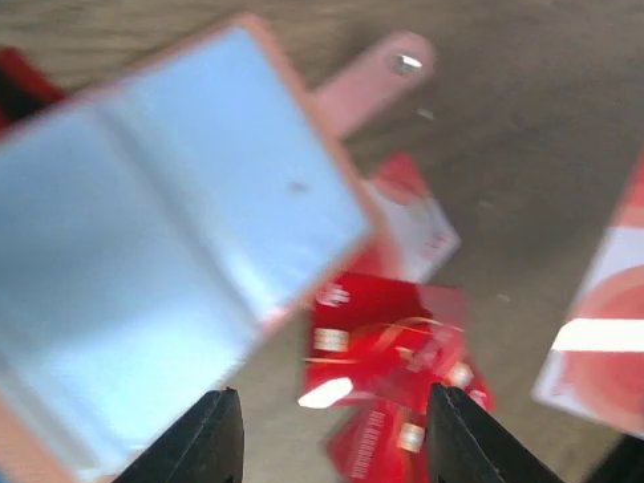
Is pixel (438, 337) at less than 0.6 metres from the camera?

Yes.

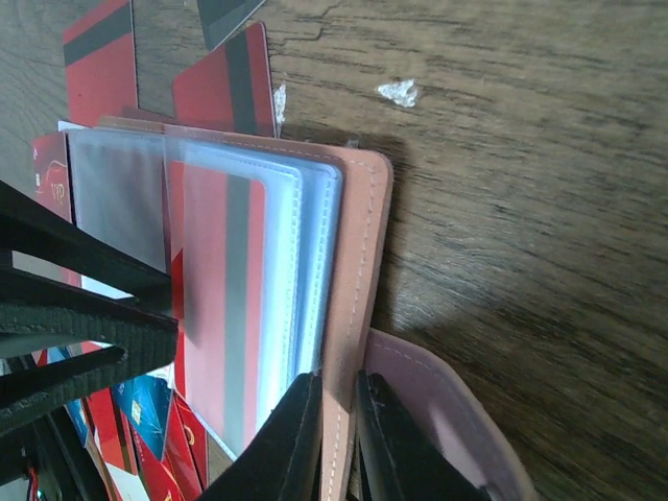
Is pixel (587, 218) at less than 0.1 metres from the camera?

Yes.

